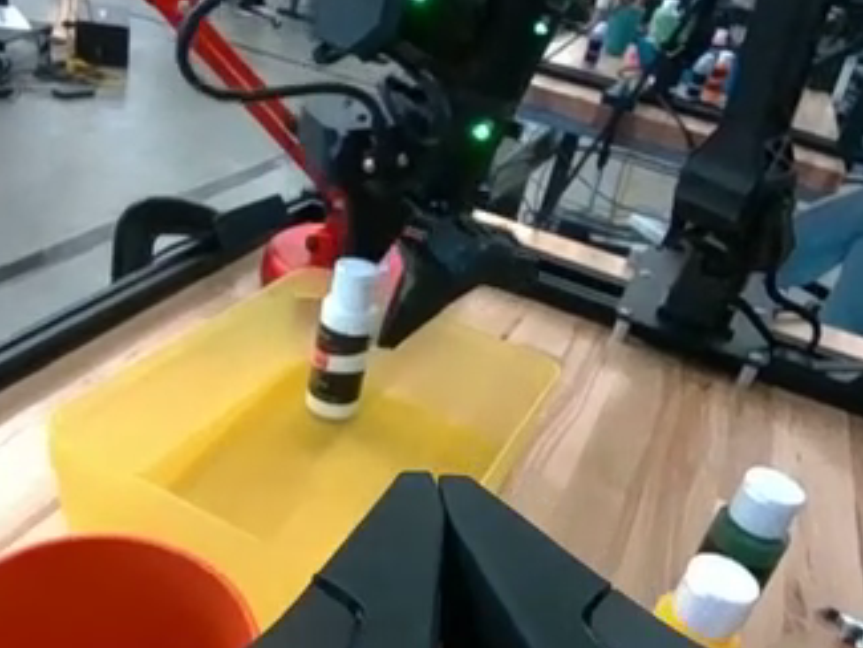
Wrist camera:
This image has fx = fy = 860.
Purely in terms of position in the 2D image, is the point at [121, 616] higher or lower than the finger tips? lower
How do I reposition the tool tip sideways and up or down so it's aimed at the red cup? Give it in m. left by 0.090 metres, down by 0.102 metres
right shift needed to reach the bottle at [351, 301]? no
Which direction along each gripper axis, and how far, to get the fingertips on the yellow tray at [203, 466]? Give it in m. left by 0.097 metres, down by 0.157 metres, forward by 0.345 metres
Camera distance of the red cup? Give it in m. 0.265 metres
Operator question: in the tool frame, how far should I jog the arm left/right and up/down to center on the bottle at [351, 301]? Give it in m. left by 0.013 metres, down by 0.073 metres
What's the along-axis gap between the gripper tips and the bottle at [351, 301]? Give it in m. 0.392 metres
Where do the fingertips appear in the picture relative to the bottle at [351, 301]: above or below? below
